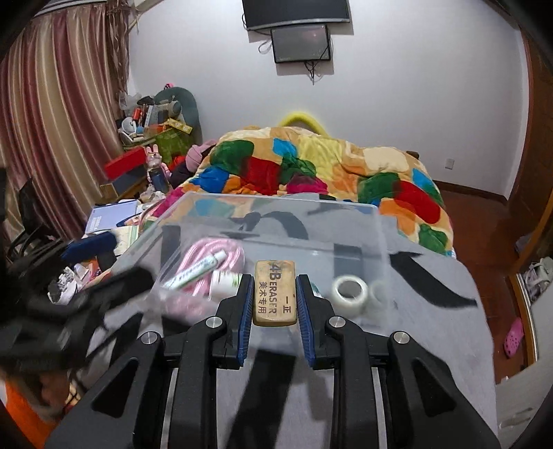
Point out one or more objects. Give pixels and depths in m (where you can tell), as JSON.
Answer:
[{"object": "clear rectangular plastic box", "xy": [375, 221]}, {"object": "white-capped bottle", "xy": [225, 282], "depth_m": 0.199}, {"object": "coiled pink-and-white rope", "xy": [204, 252]}, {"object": "tan rectangular rubber eraser", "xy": [275, 293], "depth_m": 0.113}, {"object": "white printed tube", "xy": [194, 271], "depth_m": 0.209}]

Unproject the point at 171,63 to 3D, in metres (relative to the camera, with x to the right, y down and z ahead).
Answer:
(-0.891, -1.488, 1.309)

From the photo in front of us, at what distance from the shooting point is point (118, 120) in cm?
142.6

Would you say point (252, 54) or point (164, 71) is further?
point (164, 71)

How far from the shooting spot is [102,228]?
0.681 meters

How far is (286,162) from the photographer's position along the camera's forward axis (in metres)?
0.725

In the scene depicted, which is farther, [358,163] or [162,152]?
[162,152]

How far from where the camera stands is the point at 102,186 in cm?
94.0

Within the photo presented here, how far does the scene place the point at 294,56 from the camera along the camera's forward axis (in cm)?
110.0

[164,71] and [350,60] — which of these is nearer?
[350,60]

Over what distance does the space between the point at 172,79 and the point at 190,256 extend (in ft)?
6.477

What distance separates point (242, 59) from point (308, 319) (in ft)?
5.857

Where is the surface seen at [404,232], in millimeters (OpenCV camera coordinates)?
(319, 8, 442)

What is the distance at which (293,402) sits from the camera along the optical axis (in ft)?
0.440

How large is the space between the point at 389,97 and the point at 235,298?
66.63 inches

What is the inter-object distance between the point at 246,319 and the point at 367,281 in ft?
0.582

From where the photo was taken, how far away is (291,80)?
4.236 ft

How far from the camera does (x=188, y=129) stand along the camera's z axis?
59.53 inches
